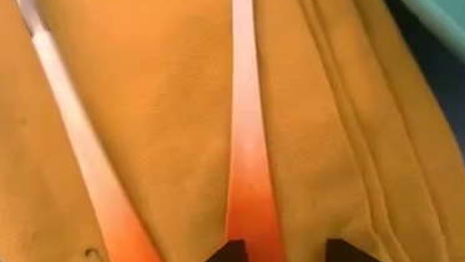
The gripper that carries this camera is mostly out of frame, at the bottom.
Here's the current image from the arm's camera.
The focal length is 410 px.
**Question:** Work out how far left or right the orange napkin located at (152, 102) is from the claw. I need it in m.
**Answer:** Left by 0.037 m.

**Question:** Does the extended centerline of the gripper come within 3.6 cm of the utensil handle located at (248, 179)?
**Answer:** Yep.

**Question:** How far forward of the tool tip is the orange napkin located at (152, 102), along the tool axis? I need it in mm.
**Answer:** 25 mm.

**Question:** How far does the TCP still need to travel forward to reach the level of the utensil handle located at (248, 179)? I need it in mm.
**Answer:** 13 mm.

